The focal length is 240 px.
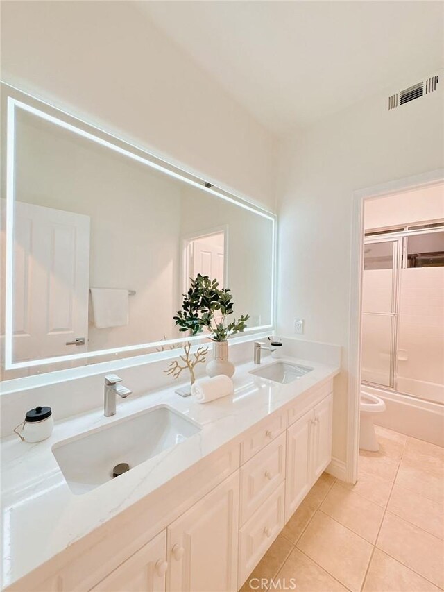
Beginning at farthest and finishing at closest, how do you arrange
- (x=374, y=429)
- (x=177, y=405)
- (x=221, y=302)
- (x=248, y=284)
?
(x=374, y=429)
(x=248, y=284)
(x=221, y=302)
(x=177, y=405)

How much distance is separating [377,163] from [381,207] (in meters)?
1.61

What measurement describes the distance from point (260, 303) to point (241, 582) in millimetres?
1569

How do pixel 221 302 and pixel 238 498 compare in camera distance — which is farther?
pixel 221 302

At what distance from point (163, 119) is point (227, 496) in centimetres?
176

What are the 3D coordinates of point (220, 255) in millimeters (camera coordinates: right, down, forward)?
(-8, -305, 1769)

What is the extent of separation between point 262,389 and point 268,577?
85 centimetres

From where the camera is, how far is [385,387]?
2.74 metres

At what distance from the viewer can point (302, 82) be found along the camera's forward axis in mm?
1531

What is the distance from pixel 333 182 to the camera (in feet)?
5.82

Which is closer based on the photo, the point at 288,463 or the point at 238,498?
the point at 238,498

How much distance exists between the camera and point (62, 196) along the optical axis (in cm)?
105

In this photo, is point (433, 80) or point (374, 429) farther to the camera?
point (374, 429)

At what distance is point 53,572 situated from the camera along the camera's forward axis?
0.48m

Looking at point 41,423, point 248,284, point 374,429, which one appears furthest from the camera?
point 374,429

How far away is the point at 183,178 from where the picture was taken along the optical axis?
4.73 feet

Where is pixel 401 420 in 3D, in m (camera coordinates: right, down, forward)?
(1.74, 1.20, 2.29)

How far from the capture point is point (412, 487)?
1645mm

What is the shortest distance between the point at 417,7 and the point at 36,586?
7.92 feet

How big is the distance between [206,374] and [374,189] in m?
1.64

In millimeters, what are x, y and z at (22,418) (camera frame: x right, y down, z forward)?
(-726, 447, 863)

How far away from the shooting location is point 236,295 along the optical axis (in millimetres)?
1881

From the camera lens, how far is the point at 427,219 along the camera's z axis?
264 centimetres
